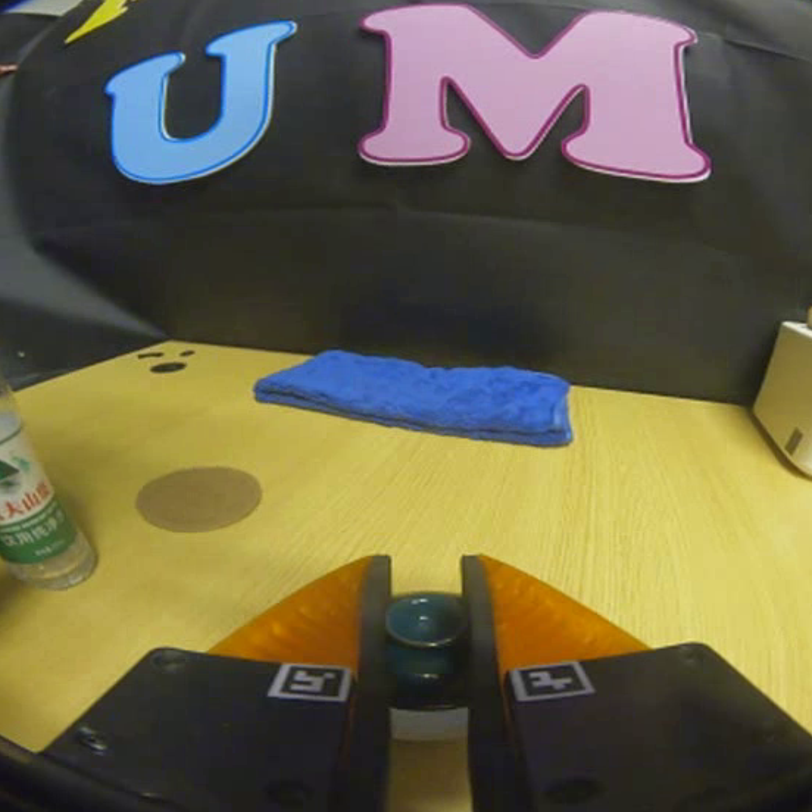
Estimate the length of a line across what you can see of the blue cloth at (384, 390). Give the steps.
True span: about 33.7 cm
Edge pixels: (265, 377), (566, 411)
Span in the image = sqrt((566 - 265)^2 + (411 - 377)^2) = 303 px
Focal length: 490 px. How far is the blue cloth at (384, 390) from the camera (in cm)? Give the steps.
Distance = focal length * true span / span in the image = 490 * 33.7 / 303 = 54.5 cm
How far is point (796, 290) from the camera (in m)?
0.429
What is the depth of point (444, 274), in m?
0.558
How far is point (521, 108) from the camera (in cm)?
39.5
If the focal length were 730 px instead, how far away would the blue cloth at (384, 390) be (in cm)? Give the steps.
Distance = focal length * true span / span in the image = 730 * 33.7 / 303 = 81.2 cm
